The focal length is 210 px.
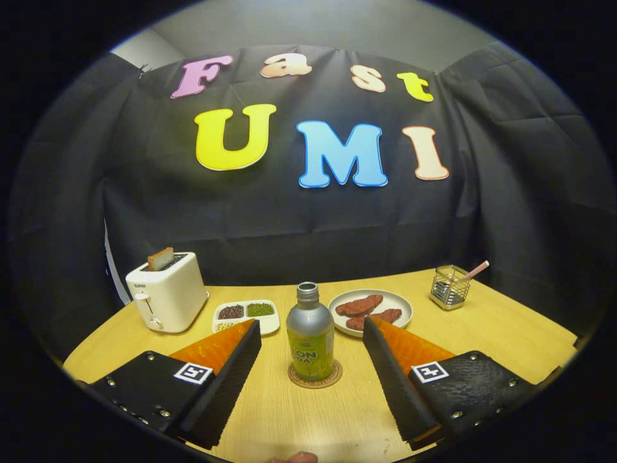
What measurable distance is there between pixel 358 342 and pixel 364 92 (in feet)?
3.318

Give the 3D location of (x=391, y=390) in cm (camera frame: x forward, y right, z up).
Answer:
(6.6, 3.9, -8.7)

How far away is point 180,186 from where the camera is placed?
0.644 m

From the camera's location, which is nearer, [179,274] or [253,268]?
[179,274]

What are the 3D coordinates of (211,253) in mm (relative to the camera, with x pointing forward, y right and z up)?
(694, -348, -88)

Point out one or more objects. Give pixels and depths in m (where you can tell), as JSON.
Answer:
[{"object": "round coaster", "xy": [315, 384], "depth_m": 0.242}, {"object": "glass holder", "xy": [450, 287]}]

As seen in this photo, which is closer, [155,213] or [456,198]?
[155,213]

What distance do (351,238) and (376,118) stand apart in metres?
0.584

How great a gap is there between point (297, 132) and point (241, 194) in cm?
32.4

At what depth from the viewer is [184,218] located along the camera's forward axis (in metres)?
0.663

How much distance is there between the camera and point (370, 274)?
31.12 inches

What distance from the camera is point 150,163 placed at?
60.3cm

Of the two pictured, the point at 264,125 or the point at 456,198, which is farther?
the point at 456,198

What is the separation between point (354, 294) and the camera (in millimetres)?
515

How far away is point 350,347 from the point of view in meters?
0.335

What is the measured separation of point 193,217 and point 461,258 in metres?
1.147

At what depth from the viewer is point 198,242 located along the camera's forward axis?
683 mm

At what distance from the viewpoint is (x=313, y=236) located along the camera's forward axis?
73.8 centimetres
